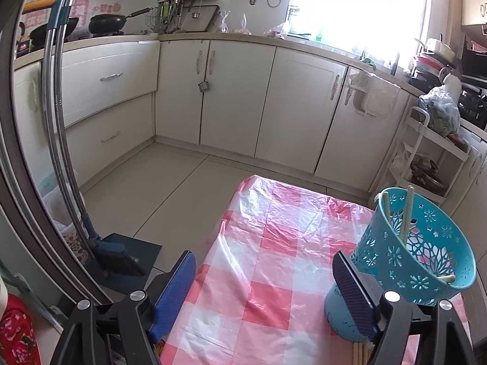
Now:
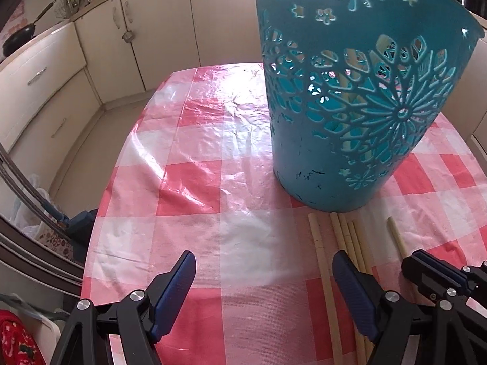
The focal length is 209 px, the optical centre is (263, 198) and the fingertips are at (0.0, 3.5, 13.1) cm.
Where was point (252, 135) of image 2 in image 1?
[314, 275]
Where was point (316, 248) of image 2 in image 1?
[339, 362]
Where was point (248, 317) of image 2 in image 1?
out of view
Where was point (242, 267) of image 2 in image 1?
out of view
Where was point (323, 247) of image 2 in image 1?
[344, 361]
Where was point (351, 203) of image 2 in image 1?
[366, 340]
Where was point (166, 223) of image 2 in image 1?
[249, 327]
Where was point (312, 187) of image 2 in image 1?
[349, 330]
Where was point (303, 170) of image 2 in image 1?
[348, 322]
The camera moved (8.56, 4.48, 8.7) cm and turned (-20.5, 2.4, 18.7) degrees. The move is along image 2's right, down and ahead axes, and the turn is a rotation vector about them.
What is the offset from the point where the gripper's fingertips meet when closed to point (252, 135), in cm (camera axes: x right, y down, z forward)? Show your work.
In image 1: (314, 275)
Lens distortion: too large to triangulate
Estimated depth ≈ 20.3 cm
Right of the camera ≈ -1.1 cm
Down from the camera ≈ -6.3 cm
From the fingertips = (right, down, depth) - fingertips = (-1.1, -6.3, 20.3) - (0.0, 3.5, 13.1) = (-1.1, -9.8, 7.2) cm
Between the fingers? no
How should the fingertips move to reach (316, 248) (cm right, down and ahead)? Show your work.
In image 1: (339, 362)
Lens distortion: too large to triangulate
Estimated depth ≈ 14.0 cm
Right of the camera ≈ 3.7 cm
Down from the camera ≈ 3.5 cm
From the fingertips = (right, down, depth) - fingertips = (3.7, 3.5, 14.0) - (0.0, 3.5, 13.1) = (3.7, 0.0, 0.9) cm
Between the fingers? maybe
